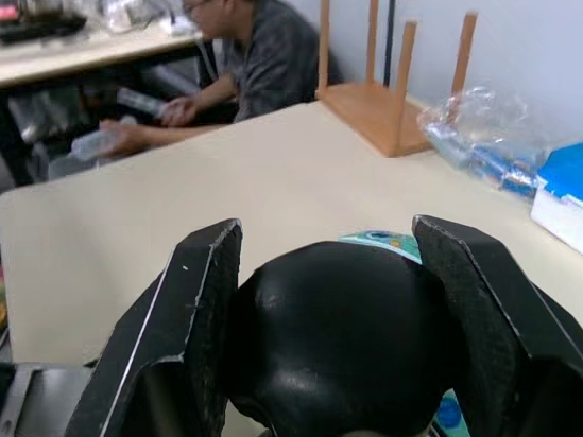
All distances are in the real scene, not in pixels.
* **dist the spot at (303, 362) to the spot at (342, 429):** 1 centimetre
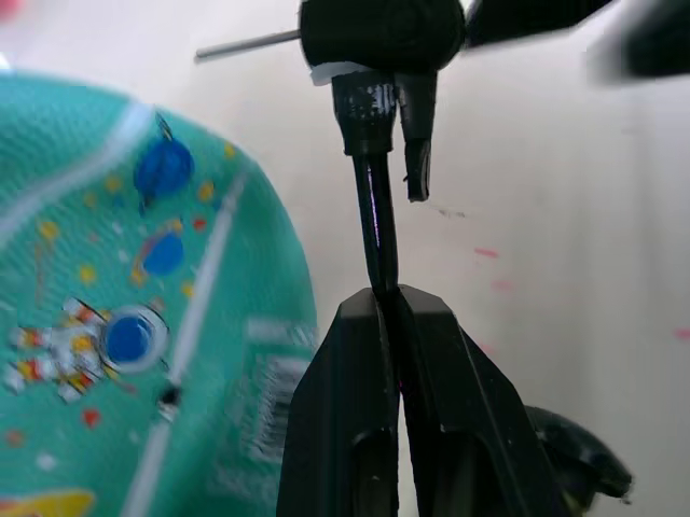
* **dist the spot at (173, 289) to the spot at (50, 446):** 5 centimetres
